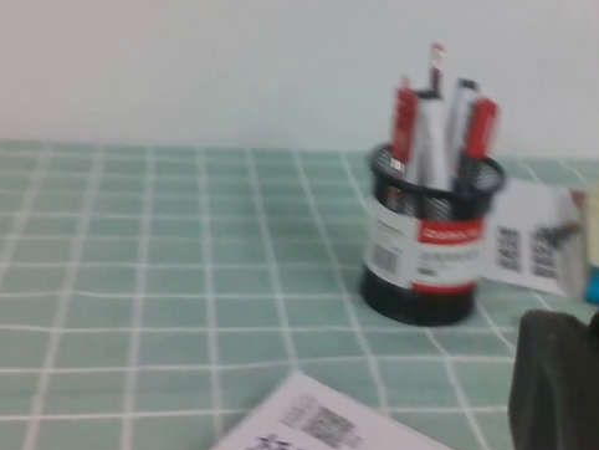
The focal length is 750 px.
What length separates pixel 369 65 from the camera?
2.455 ft

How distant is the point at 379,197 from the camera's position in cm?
49.5

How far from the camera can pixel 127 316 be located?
1.632 feet

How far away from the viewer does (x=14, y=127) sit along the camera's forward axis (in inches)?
29.26

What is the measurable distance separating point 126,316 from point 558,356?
426 millimetres

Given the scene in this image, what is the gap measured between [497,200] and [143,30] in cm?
37.2

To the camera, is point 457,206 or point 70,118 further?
point 70,118

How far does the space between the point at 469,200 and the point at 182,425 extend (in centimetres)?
21.9

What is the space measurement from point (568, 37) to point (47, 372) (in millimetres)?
585

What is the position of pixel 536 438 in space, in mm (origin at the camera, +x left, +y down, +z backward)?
(-31, 28, -102)

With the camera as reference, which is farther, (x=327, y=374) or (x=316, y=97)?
(x=316, y=97)

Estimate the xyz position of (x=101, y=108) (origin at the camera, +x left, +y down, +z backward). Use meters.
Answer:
(0.196, -0.115, -0.743)

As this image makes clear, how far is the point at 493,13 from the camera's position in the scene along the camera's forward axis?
0.732 meters

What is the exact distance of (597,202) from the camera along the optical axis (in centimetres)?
66.5

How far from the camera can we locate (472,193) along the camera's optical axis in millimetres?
474

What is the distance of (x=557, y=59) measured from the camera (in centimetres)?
76.1

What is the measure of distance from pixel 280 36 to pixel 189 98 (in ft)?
0.359

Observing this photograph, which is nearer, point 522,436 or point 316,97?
point 522,436

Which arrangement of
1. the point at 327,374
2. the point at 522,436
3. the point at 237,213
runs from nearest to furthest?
the point at 522,436, the point at 327,374, the point at 237,213

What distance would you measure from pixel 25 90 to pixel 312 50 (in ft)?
0.920

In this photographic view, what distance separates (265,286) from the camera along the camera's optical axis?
0.545 meters

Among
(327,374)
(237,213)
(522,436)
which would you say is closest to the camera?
(522,436)

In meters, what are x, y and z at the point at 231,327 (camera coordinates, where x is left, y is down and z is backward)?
(0.044, 0.067, -0.495)
